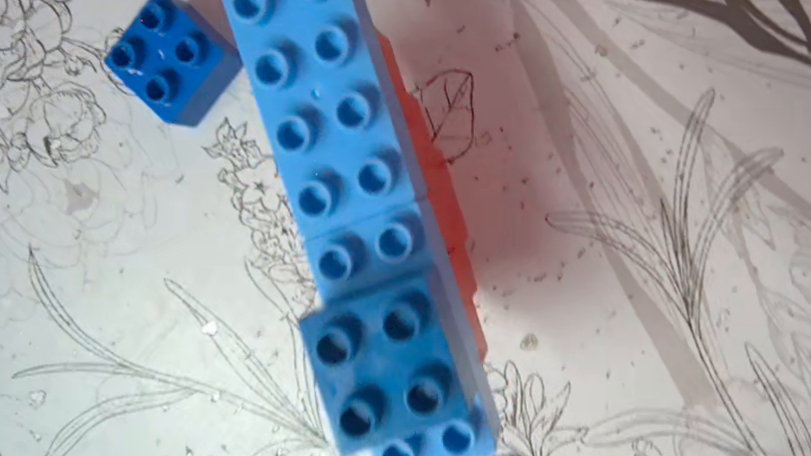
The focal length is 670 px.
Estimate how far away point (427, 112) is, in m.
0.246
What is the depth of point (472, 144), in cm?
24.5
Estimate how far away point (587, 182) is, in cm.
24.2
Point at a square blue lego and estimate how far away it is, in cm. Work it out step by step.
Pixel: (171, 59)
Edges: (142, 101), (205, 21)
Size in pixels = √((205 - 142)² + (101 - 21)²) = 102 px
Actual size ≈ 3.4 cm
Depth = focal length · actual size / size in pixels = 670 · 3.4 / 102 = 22.3 cm
